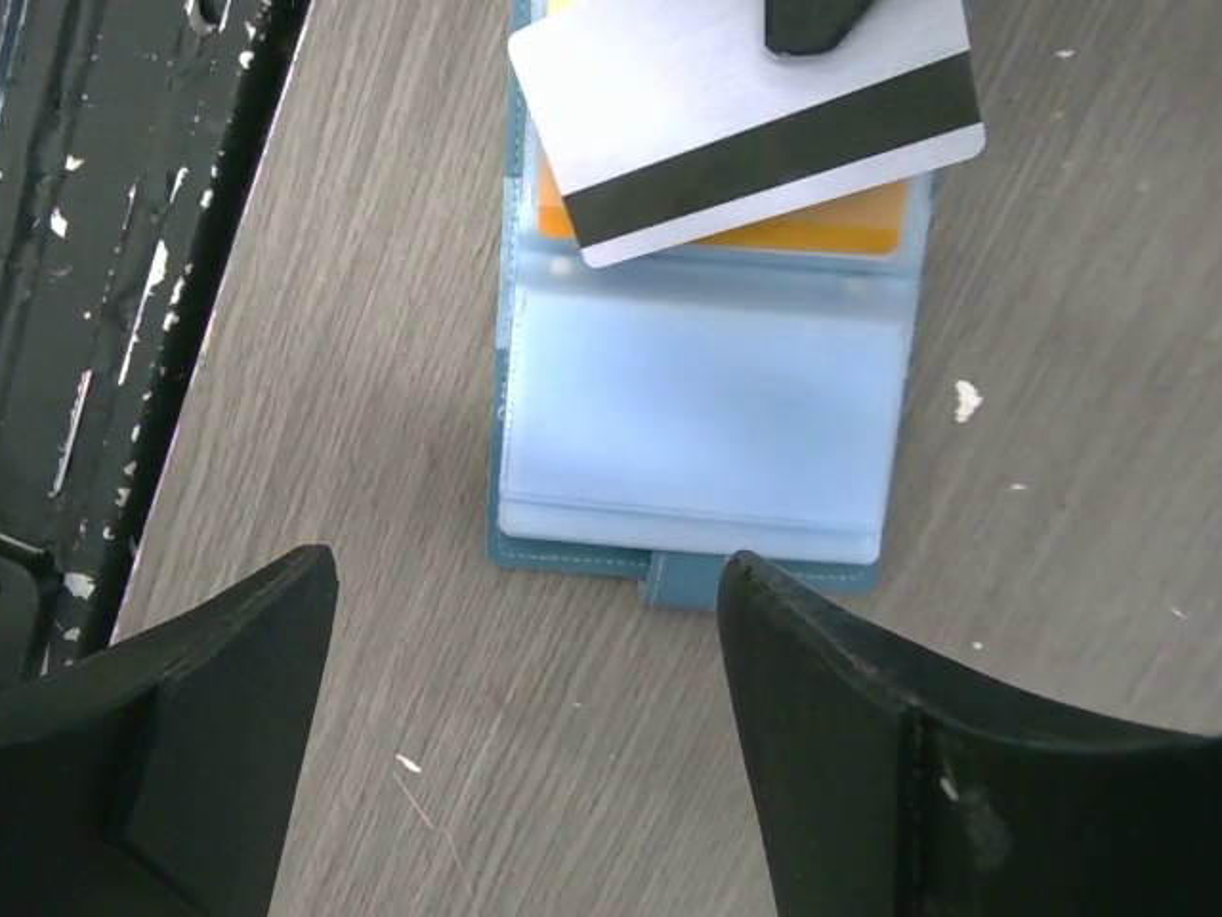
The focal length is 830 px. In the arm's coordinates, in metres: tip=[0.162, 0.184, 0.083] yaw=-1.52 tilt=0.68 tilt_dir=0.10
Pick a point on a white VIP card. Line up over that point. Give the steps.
White VIP card: at (705, 134)
Where the gripper would land: (532, 494)
Gap right in the image ≈ 0.036 m
Gap up in the image ≈ 0.082 m
Image right, in the arm's axes = (cos(yaw), sin(yaw)) = (cos(-1.52), sin(-1.52)) = (0.051, -0.999)
Image up, in the arm's axes = (-sin(yaw), cos(yaw)) = (0.999, 0.051)
Move = gap right × image right + gap up × image up = 0.036 × (0.051, -0.999) + 0.082 × (0.999, 0.051) = (0.084, -0.032) m
Goal = tip + move = (0.162, 0.184) + (0.084, -0.032) = (0.246, 0.152) m
Distance to move = √(0.084² + (-0.032)²) = 0.090 m
Lined up before the move (within 0.02 m)? 0.090 ≥ 0.02, so no
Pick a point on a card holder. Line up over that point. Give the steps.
Card holder: at (699, 363)
Where the gripper would land: (532, 494)
Gap right in the image ≈ 0.041 m
Gap up in the image ≈ 0.034 m
Image right, in the arm's axes = (cos(yaw), sin(yaw)) = (cos(-1.52), sin(-1.52)) = (0.051, -0.999)
Image up, in the arm's axes = (-sin(yaw), cos(yaw)) = (0.999, 0.051)
Move = gap right × image right + gap up × image up = 0.041 × (0.051, -0.999) + 0.034 × (0.999, 0.051) = (0.036, -0.039) m
Goal = tip + move = (0.162, 0.184) + (0.036, -0.039) = (0.198, 0.145) m
Distance to move = √(0.036² + (-0.039)²) = 0.053 m
Lined up before the move (within 0.02 m)? 0.053 ≥ 0.02, so no
